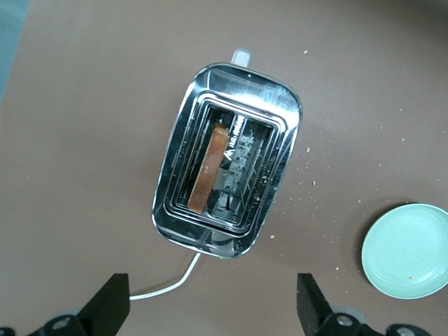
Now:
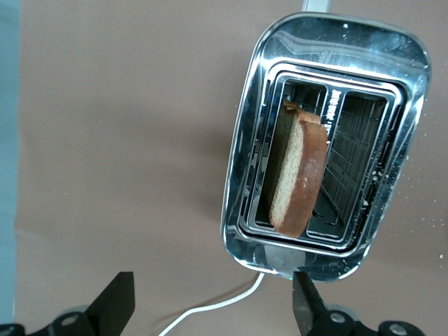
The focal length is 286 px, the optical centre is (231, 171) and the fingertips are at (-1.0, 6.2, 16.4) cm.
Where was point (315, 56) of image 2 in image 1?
[229, 91]
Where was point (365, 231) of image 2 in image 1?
[255, 220]
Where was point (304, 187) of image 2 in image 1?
[205, 173]
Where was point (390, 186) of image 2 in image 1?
[274, 187]
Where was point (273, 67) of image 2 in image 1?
[201, 94]
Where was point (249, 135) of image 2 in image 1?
[179, 138]
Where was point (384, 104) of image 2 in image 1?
[272, 130]
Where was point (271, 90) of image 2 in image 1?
[198, 109]
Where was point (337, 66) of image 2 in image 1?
[242, 100]
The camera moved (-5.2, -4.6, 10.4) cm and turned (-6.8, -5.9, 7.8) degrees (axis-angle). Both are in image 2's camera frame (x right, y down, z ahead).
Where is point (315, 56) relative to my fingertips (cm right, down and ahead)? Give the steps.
Match in image 1: (229, 91)
Lens distortion: small
Corrected for the turn = (229, 91) rotated by (6.8, 5.9, -7.8) degrees = (245, 52)
Disparity in x = 245 - 315 = -70 px
Pixels from centre = 245 - 231 = 14 px
Depth = (focal length · move right - pixels from centre · move ahead) / disparity = (286 · (-5.2) - 14 · 10.4) / (-70) = (-1487.2 - 145.6) / (-70) = -1632.8 / (-70) = 23.3 cm
Right of the camera = (x - centre x) · depth / focal length = (315 - 231) · 23.3 / 286 = 6.8 cm
Down from the camera = (y - centre y) · depth / focal length = (56 - 171) · 23.3 / 286 = -9.4 cm
Offset = (right, down, depth) - fingertips = (6.8, -9.4, 23.3) - (-1.0, 6.2, 16.4) = (7.8, -15.6, 6.9) cm
Is that point where the fingertips would close? no
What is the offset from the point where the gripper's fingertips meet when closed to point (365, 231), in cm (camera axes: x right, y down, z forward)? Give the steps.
Match in image 1: (255, 220)
Lens distortion: small
Corrected for the turn = (255, 220) rotated by (6.8, 5.9, -7.8) degrees = (289, 180)
Disparity in x = 289 - 365 = -76 px
Pixels from centre = 289 - 231 = 58 px
Depth = (focal length · move right - pixels from centre · move ahead) / disparity = (286 · (-5.2) - 58 · 10.4) / (-76) = (-1487.2 - 603.2) / (-76) = -2090.4 / (-76) = 27.5 cm
Right of the camera = (x - centre x) · depth / focal length = (365 - 231) · 27.5 / 286 = 12.9 cm
Down from the camera = (y - centre y) · depth / focal length = (231 - 171) · 27.5 / 286 = 5.8 cm
Offset = (right, down, depth) - fingertips = (12.9, 5.8, 27.5) - (-1.0, 6.2, 16.4) = (13.9, -0.4, 11.1) cm
Is that point where the fingertips would close? no
